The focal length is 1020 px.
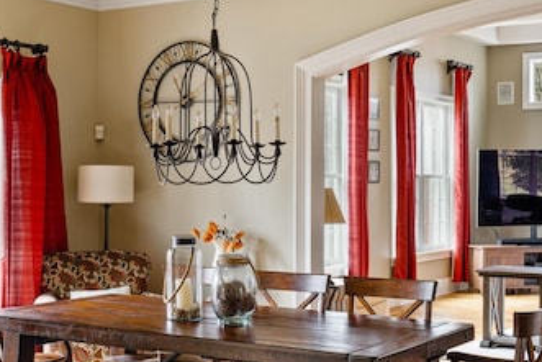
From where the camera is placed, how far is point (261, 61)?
6.59 meters

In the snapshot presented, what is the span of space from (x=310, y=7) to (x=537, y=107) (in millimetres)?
6006

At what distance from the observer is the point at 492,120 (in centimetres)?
1203

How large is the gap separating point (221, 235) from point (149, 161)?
1.99m

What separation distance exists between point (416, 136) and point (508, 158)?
137 centimetres

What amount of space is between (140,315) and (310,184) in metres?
2.27

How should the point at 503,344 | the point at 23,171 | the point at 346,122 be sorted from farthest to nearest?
1. the point at 346,122
2. the point at 503,344
3. the point at 23,171

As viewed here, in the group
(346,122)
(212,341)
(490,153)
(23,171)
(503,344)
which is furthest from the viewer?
(490,153)

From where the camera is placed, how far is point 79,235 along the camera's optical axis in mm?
7159

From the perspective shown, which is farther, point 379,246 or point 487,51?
point 487,51

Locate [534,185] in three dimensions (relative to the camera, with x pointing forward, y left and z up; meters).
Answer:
(11.23, -2.85, -0.05)

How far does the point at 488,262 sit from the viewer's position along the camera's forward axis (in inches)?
444

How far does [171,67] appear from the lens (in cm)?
694

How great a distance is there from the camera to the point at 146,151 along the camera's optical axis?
279 inches

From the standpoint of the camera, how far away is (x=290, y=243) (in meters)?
6.48

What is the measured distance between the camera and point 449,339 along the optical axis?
4.00 m

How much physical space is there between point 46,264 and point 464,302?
5.35 m

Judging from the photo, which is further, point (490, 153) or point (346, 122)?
point (490, 153)

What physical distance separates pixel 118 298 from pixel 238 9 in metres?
2.49

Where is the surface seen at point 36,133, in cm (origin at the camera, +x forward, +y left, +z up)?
(652, 152, 31)

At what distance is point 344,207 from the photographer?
9424mm

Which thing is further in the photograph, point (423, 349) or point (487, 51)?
point (487, 51)

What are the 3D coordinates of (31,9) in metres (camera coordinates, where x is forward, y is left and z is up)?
(6.69, 1.59, 1.15)
